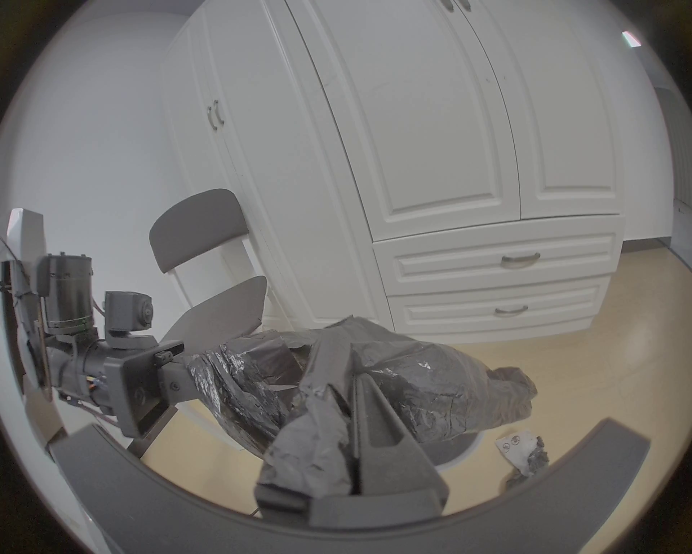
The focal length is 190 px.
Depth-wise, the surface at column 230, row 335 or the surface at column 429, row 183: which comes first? The surface at column 230, row 335, it seems.
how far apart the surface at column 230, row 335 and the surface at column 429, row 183 I get 55.5 centimetres.
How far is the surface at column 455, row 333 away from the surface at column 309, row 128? 78.3 centimetres
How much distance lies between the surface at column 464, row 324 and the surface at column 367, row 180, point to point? The distance is about 54.1 centimetres.
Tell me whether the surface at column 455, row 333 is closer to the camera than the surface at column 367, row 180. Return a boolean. False
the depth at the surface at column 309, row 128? About 40.9 centimetres.
